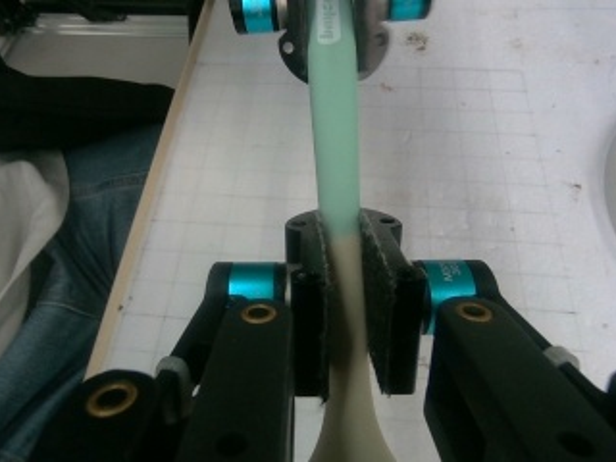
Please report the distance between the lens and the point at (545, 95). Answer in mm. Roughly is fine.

288 mm

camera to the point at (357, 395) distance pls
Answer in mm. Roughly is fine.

93 mm

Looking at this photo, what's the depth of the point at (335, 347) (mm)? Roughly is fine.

96 mm

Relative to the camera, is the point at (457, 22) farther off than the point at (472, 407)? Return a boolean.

true

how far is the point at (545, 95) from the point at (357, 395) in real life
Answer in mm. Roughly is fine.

279 mm

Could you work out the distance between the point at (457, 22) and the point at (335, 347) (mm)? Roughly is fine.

320 mm

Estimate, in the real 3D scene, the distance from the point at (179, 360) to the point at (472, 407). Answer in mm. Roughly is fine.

44 mm

